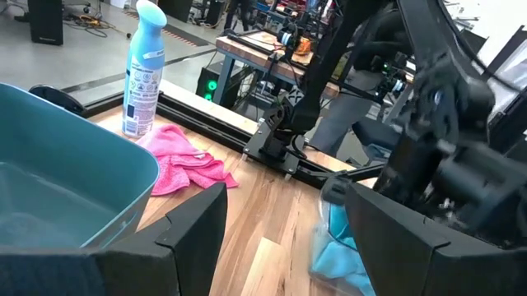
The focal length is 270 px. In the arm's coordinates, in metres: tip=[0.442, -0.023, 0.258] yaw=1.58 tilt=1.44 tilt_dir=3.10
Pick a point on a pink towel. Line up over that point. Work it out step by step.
Pink towel: at (189, 164)
Where the gripper would land: below the image
Offset right in the image ≈ -0.077 m
Offset up in the image ≈ 0.331 m
Image right, in the arm's axes = (cos(yaw), sin(yaw)) = (cos(1.58), sin(1.58)) = (-0.009, 1.000)
Image up, in the arm's axes = (-sin(yaw), cos(yaw)) = (-1.000, -0.009)
Move = offset right * image right + offset up * image up = -0.077 * (-0.009, 1.000) + 0.331 * (-1.000, -0.009) = (-0.330, -0.080) m
Target = tip + move = (0.442, -0.023) + (-0.330, -0.080) = (0.112, -0.103) m
Distance to move = sqrt((-0.330)^2 + (-0.080)^2) = 0.340 m
Lined up already (within 0.02 m)? 0.340 >= 0.02, so no
